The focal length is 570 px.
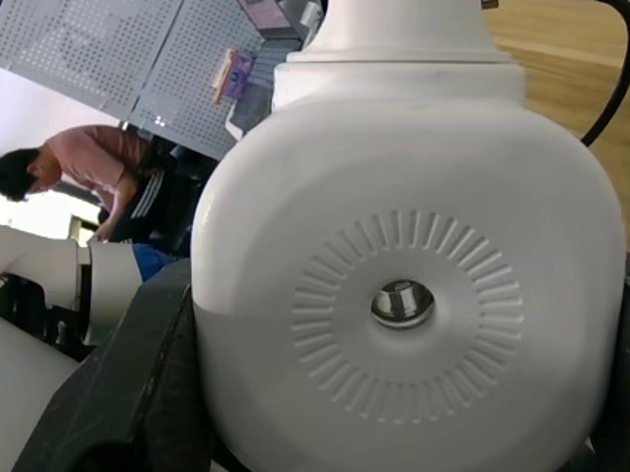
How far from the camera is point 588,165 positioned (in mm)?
70

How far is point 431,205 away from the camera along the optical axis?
70 mm

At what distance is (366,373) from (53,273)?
32.4 cm

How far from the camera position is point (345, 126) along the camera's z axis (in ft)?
0.226

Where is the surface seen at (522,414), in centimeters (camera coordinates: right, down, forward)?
(2.7, 2.4, 7.6)

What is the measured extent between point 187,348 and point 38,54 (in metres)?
1.408

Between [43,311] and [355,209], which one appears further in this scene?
[43,311]

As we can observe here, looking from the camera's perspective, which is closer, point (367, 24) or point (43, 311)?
point (367, 24)

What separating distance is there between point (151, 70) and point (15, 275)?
42.35 inches

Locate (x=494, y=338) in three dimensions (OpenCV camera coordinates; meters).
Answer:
(0.023, 0.013, 0.074)

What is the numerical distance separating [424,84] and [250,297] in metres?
0.035

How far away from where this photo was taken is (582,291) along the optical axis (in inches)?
2.79

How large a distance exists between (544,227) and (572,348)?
0.054 feet

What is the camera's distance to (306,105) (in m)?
0.073

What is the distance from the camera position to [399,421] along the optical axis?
0.256ft

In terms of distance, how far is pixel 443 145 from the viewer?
0.068 m

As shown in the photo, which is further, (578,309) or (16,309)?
(16,309)

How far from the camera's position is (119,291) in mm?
365

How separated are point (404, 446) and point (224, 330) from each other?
1.14 inches

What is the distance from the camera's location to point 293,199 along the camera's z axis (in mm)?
70

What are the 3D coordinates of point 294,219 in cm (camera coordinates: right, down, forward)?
(-0.2, -0.2, 7.0)
